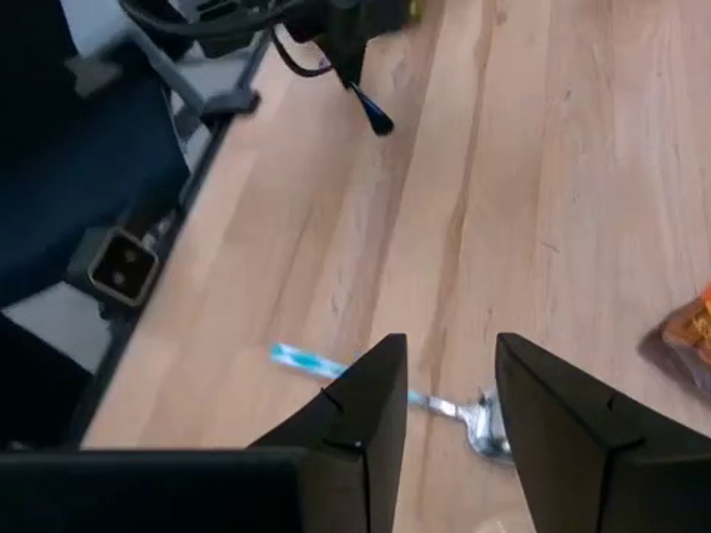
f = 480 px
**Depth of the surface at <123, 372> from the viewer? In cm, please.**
~34.7 centimetres

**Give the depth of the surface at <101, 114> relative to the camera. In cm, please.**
~115.1 centimetres

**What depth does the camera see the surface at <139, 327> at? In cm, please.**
~36.3 centimetres

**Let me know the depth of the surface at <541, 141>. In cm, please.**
~32.0 centimetres

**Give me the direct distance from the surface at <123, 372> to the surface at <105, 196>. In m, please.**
~0.750 metres

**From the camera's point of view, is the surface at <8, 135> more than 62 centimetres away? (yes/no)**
yes

